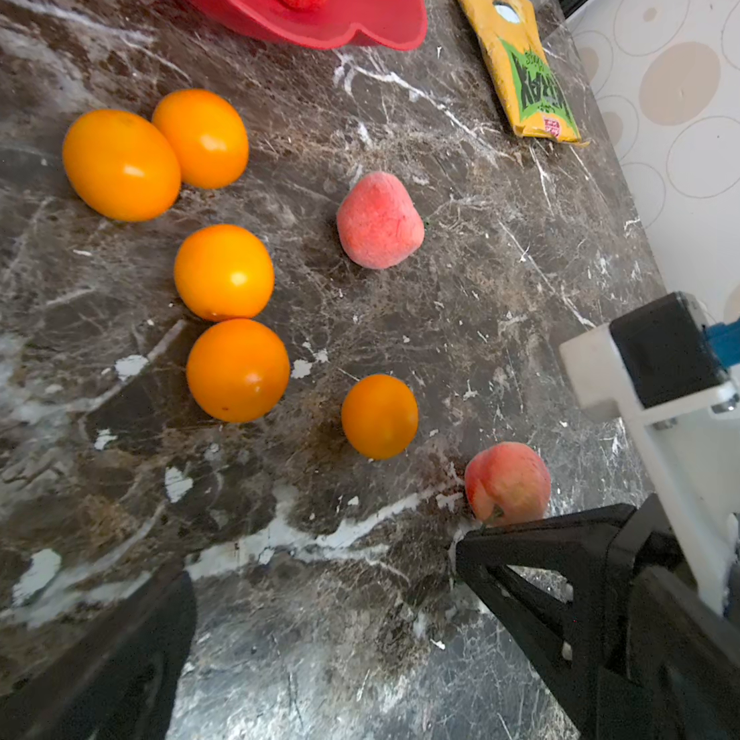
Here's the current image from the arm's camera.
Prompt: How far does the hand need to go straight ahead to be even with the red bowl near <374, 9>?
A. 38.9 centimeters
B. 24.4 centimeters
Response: B

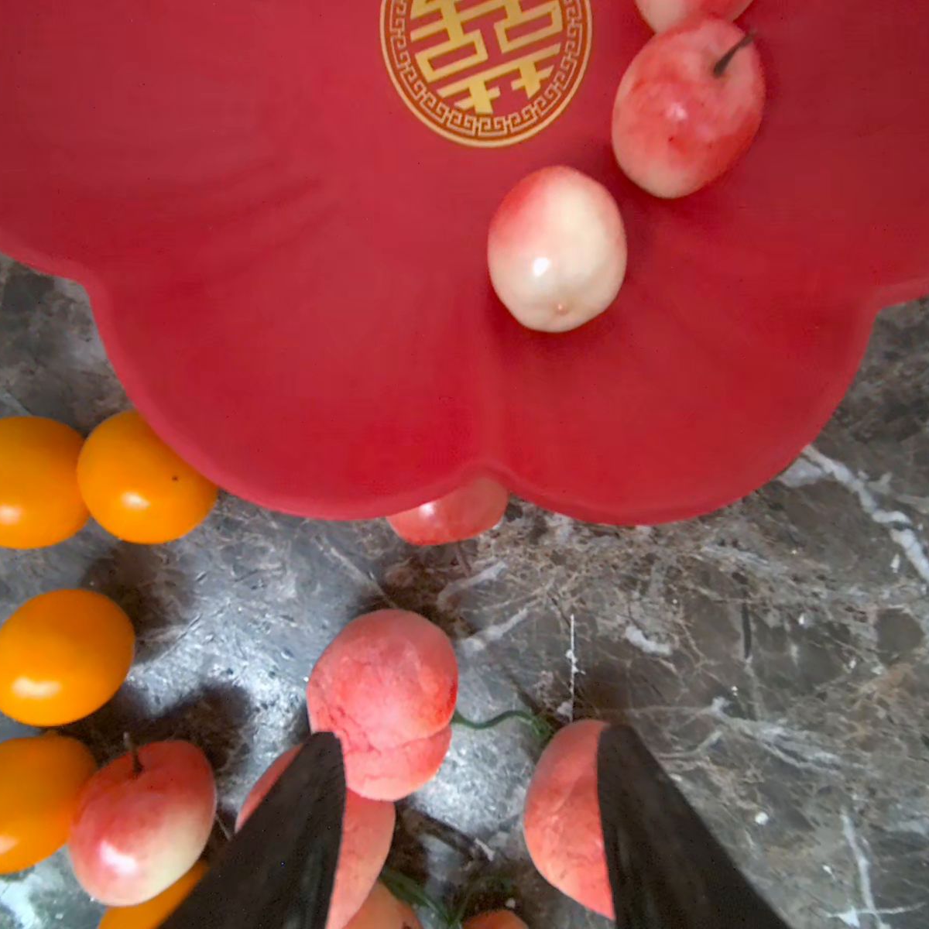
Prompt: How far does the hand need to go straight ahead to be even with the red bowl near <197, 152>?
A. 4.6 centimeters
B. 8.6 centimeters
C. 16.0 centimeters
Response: B

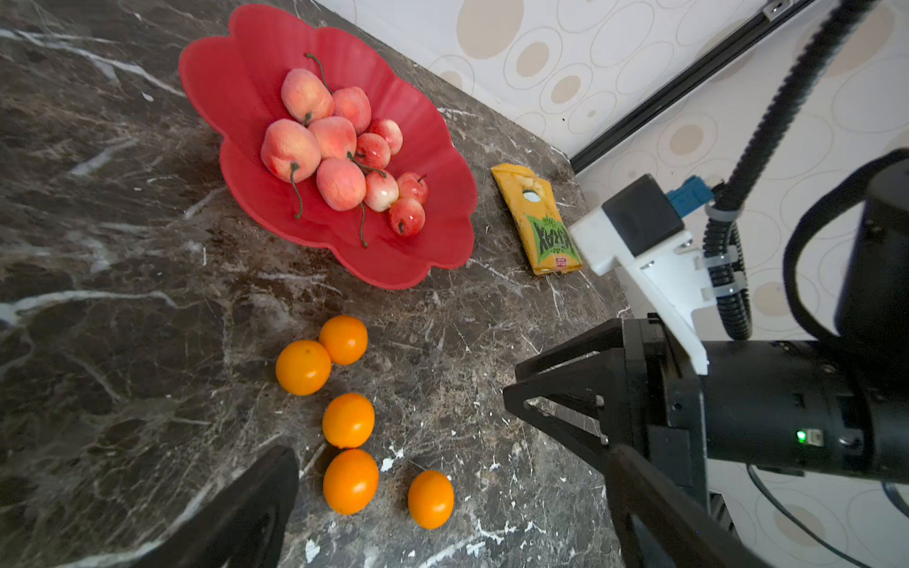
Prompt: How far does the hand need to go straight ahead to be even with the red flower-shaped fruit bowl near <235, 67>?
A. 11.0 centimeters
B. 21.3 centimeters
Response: B

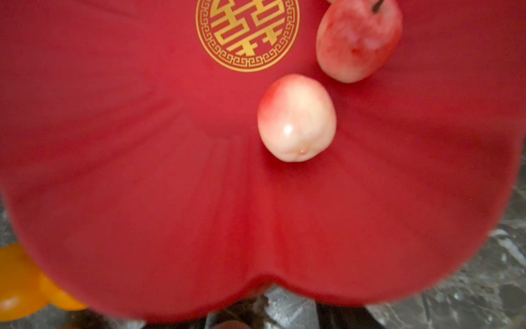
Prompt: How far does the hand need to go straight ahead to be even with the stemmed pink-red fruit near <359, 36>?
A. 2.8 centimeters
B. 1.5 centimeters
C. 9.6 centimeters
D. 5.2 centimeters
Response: A

